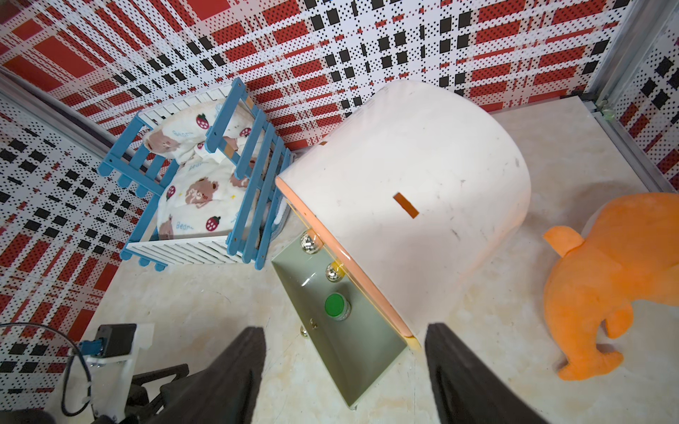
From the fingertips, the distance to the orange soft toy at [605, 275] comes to 33.6 centimeters.
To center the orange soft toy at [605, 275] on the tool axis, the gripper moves 29.0 centimeters right and 9.1 centimeters down.
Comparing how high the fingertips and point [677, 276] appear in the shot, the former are lower.
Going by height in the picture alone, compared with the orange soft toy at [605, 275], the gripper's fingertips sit lower.
